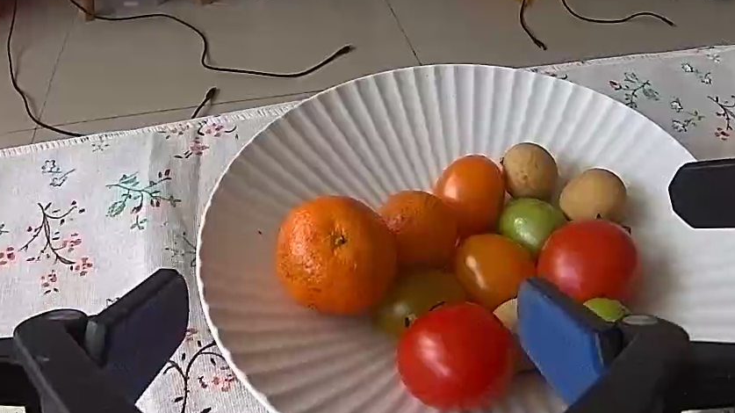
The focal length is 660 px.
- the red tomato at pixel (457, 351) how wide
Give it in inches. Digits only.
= 1.4
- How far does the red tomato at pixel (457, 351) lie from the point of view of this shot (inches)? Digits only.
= 7.2
